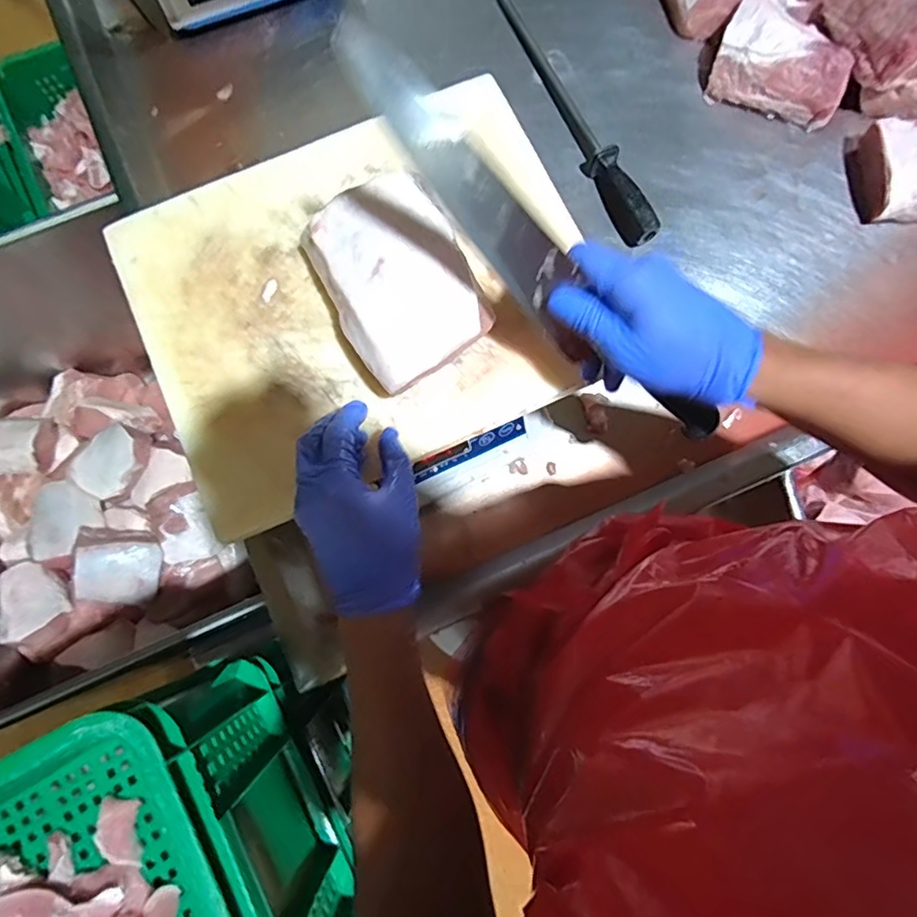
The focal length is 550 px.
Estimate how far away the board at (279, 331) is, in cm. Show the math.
Edge pixels: (160, 387), (573, 222)
Actual size across the view ≈ 37.7 cm
Size in the image = sqrt((573 - 160)^2 + (387 - 222)^2) = 445 px
Depth = focal length * actual size / size in the image = 550 * 37.7 / 445 = 46.6 cm
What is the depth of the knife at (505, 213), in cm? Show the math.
Edge pixels: (336, 23), (697, 436)
Actual size across the view ≈ 36.9 cm
Size in the image = sqrt((697 - 336)^2 + (436 - 23)^2) = 549 px
Depth = focal length * actual size / size in the image = 550 * 36.9 / 549 = 37.0 cm
